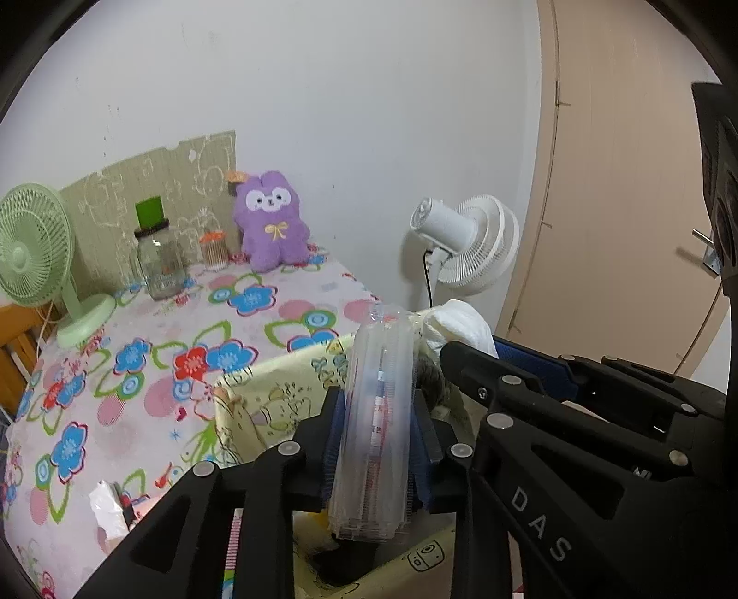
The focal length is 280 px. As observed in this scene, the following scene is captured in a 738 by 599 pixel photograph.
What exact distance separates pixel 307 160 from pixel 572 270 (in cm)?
98.3

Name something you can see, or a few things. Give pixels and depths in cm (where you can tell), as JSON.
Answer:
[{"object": "clear plastic packet", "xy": [376, 414]}, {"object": "green lid", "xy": [150, 212], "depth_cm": 35.2}, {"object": "small jar", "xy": [214, 249], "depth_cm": 49.8}, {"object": "green desk fan", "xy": [37, 258]}, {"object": "floral table", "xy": [152, 350], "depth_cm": 32.3}, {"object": "purple plush bunny", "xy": [272, 221], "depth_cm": 49.3}]

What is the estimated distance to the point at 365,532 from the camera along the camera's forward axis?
8.1 centimetres

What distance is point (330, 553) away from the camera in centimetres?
13.7

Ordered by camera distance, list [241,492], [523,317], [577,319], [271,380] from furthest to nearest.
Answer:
[523,317]
[577,319]
[271,380]
[241,492]

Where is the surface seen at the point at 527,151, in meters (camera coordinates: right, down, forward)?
(0.611, -0.673, 0.845)

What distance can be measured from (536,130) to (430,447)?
4.012ft

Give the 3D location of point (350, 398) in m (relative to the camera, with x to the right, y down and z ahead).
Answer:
(-0.009, 0.032, 0.115)

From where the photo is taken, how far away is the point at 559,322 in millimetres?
995

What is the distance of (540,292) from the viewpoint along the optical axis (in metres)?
1.053

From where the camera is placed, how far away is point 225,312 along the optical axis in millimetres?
404

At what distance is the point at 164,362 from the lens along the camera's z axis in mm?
307

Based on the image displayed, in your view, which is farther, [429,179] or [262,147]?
[429,179]

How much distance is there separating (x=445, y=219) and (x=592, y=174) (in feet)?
2.127

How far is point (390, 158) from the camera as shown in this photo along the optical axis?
669 mm

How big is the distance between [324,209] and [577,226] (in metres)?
0.888

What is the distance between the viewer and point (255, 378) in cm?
17.8

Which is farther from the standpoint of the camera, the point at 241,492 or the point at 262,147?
the point at 262,147
